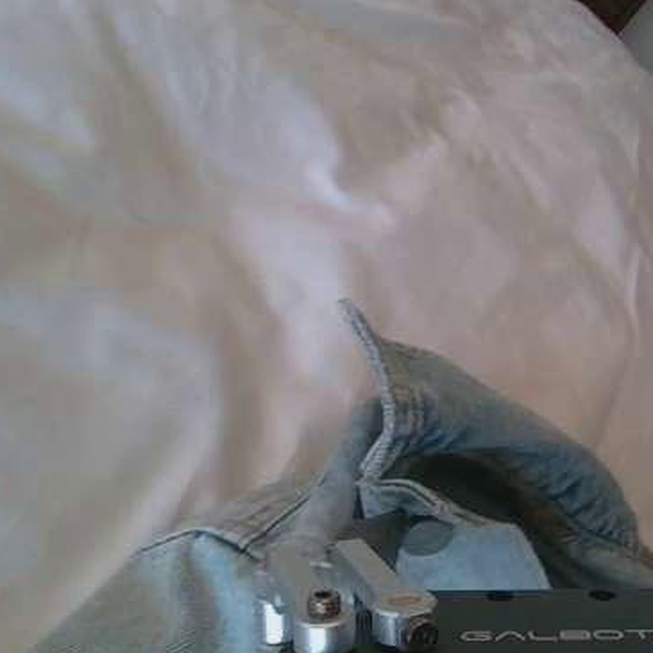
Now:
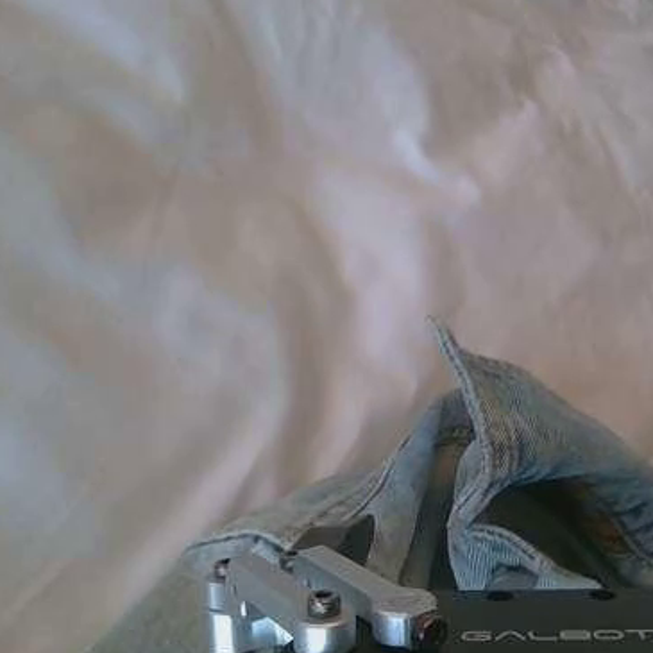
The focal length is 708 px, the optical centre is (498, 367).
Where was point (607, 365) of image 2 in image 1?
[540, 368]
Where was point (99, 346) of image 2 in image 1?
[25, 377]
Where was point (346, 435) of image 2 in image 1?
[285, 447]
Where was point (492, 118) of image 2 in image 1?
[402, 153]
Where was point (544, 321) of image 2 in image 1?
[473, 331]
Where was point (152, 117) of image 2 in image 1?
[63, 166]
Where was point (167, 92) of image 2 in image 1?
[76, 144]
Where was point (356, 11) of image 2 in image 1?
[258, 64]
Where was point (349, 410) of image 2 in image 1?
[286, 424]
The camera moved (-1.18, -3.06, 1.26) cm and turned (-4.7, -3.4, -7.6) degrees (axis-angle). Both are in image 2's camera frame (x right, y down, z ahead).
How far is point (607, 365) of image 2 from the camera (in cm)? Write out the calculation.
Same point in image 1: (540, 368)
Lens distortion: small
With the camera's turn undone = (540, 368) rotated by (4.7, 3.4, 7.6) degrees = (586, 318)
Parallax in y = 318 − 365 = -47 px
Pixels from centre = 318 − 367 = -49 px
Depth = (focal length × move down − pixels from centre × move ahead) ÷ parallax = (708 × (-3.06) − (-49) × 1.26) ÷ (-47) = (-2166.48 − (-61.74)) ÷ (-47) = -2104.74 ÷ (-47) = 44.8 cm
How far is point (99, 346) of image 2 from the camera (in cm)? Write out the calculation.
Same point in image 1: (25, 377)
Lens distortion: small
With the camera's turn undone = (25, 377) rotated by (4.7, 3.4, 7.6) degrees = (87, 262)
Parallax in y = 262 − 346 = -84 px
Pixels from centre = 262 − 367 = -105 px
Depth = (focal length × move down − pixels from centre × move ahead) ÷ parallax = (708 × (-3.06) − (-105) × 1.26) ÷ (-84) = (-2166.48 − (-132.3)) ÷ (-84) = -2034.18 ÷ (-84) = 24.2 cm
